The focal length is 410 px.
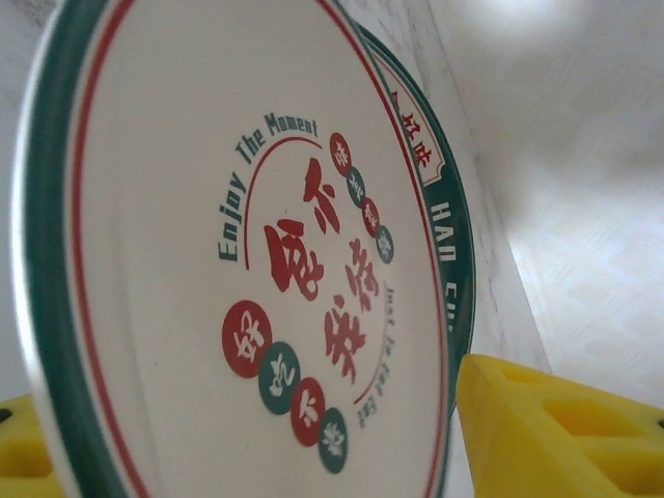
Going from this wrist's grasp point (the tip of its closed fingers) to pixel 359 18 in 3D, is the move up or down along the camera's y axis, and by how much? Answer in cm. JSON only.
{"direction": "up", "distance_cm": 15.8}

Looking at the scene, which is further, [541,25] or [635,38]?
[541,25]

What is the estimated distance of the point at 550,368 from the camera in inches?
15.92

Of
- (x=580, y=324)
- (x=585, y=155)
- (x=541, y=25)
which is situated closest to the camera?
(x=541, y=25)

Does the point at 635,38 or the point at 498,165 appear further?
the point at 498,165

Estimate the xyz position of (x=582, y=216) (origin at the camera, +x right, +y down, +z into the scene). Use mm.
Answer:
(191, -23, 305)

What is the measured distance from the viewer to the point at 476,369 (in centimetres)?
8.5

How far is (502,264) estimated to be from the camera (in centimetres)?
33.9

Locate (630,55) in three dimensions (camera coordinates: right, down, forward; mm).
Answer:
(178, -114, 239)

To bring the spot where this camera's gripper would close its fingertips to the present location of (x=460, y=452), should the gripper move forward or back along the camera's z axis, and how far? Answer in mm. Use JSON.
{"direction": "forward", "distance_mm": 168}

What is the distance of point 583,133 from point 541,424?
275 mm

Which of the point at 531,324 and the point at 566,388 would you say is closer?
the point at 566,388

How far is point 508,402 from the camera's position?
0.232ft

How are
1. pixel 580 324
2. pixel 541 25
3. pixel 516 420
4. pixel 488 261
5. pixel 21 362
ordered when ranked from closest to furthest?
1. pixel 516 420
2. pixel 21 362
3. pixel 541 25
4. pixel 488 261
5. pixel 580 324

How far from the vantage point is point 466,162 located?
0.306 meters

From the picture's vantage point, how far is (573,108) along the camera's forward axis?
0.271 metres

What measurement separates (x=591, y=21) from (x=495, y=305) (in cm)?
20.1

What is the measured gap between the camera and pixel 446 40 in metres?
0.292

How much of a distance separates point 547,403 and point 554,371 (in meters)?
0.397

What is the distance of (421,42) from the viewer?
273 millimetres

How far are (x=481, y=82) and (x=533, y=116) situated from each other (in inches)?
1.75

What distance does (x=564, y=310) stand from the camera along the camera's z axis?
0.359m

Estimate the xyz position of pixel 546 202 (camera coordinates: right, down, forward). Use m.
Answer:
(0.169, -0.035, 0.315)

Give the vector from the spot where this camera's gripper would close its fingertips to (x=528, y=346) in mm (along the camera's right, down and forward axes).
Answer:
(179, 60, 271)

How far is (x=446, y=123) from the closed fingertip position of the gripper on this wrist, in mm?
240

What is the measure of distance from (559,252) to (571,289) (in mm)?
38
